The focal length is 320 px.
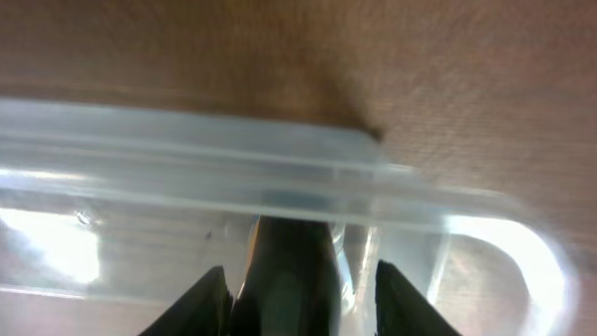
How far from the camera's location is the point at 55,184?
164 millimetres

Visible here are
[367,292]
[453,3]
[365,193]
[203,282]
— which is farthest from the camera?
[367,292]

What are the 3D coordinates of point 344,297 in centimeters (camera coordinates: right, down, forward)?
(2.6, 7.3, 18.2)

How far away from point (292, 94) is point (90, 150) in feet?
0.343

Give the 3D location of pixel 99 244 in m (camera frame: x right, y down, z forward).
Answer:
(-0.111, 0.043, 0.175)

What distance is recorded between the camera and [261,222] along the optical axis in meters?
0.166

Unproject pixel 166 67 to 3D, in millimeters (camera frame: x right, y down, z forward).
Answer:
(-59, -45, 143)

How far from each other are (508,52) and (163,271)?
20.2cm

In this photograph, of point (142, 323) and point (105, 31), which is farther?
point (142, 323)

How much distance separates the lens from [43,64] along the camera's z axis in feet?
0.471

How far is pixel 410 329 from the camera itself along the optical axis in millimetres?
68

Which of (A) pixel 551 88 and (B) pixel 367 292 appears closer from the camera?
(A) pixel 551 88

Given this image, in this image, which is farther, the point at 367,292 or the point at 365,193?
the point at 367,292

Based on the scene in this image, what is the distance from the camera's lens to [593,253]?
17.0 centimetres

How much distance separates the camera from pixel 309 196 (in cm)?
16.1

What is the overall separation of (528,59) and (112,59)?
18.2 centimetres

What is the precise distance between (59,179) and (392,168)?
169 mm

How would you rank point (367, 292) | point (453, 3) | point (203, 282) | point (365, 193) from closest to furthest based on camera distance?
point (203, 282), point (453, 3), point (365, 193), point (367, 292)

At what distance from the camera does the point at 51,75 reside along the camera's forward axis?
0.477ft

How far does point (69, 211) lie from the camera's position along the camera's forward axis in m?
0.169

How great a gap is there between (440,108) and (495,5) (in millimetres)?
45

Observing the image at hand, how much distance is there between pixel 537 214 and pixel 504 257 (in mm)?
27

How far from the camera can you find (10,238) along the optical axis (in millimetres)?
176
